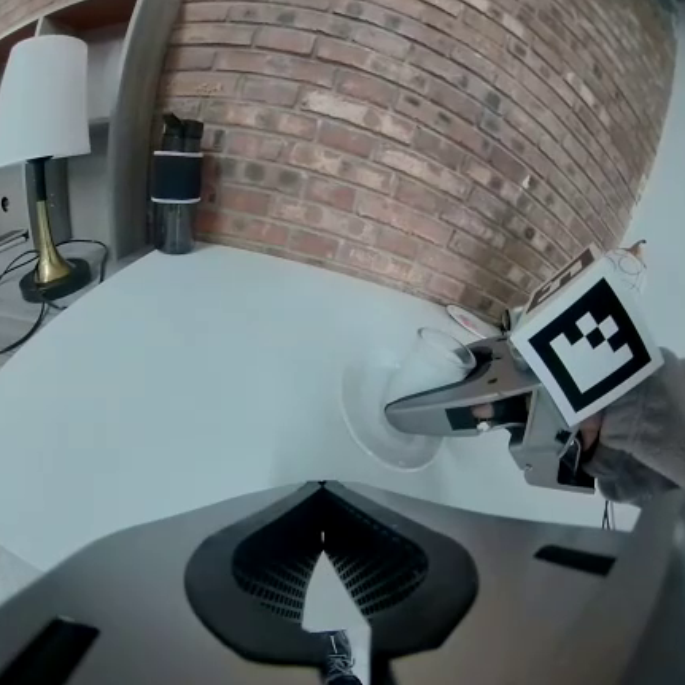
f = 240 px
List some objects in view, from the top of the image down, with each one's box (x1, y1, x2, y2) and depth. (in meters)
- white plate: [447, 305, 502, 339], 0.567 m
- white plate: [340, 358, 443, 472], 0.263 m

